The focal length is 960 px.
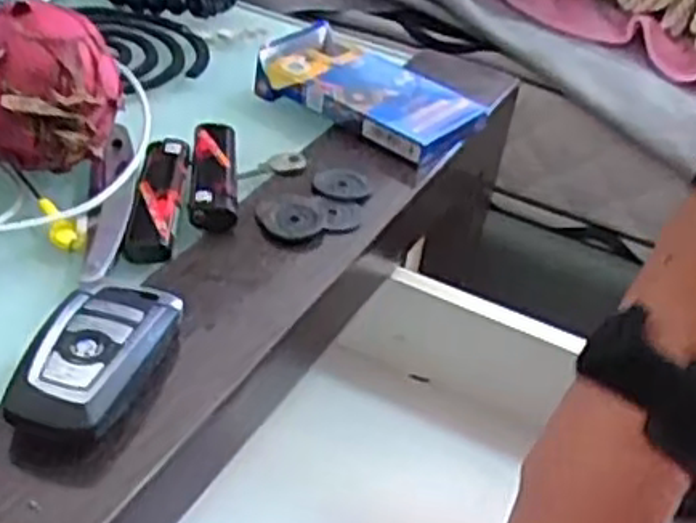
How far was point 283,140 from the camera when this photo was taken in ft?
1.584

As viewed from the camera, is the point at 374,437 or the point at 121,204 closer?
the point at 121,204

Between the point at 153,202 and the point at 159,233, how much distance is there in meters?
0.019

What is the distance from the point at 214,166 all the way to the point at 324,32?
137 mm

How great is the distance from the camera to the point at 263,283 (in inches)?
14.80

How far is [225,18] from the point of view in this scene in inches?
22.57

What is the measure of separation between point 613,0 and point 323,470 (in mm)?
412

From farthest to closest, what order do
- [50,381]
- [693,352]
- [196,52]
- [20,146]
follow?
[196,52] > [20,146] > [693,352] > [50,381]

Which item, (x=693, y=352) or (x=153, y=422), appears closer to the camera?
(x=153, y=422)

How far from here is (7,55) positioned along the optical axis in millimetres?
382

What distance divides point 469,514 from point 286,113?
0.231m

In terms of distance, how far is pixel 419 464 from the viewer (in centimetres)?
52.6

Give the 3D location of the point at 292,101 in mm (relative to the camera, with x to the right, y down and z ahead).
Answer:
(-29, -81, 496)

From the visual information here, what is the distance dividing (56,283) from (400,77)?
21.5cm

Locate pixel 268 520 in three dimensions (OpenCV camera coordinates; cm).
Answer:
(-4.0, 13.1, 47.7)

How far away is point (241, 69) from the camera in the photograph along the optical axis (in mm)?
526

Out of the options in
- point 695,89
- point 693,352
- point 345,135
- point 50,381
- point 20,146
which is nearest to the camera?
point 50,381

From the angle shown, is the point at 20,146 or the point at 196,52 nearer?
the point at 20,146

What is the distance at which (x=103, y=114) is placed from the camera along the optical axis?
404mm

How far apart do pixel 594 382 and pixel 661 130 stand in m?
0.350

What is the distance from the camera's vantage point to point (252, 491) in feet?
1.604

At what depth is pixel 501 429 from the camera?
570 mm

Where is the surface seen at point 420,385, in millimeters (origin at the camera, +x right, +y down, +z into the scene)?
(44, 76, 582)
